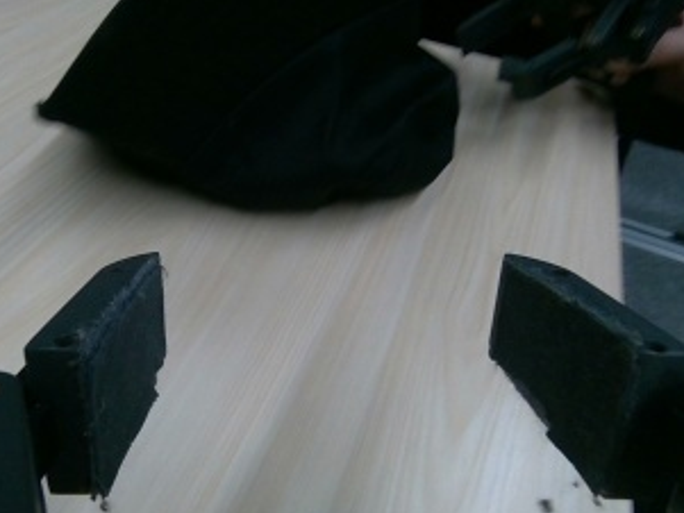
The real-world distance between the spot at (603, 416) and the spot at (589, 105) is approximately four hundred ten millimetres.
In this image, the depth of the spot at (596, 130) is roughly three hundred ninety-eight millimetres.
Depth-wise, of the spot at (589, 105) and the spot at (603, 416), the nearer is the spot at (603, 416).
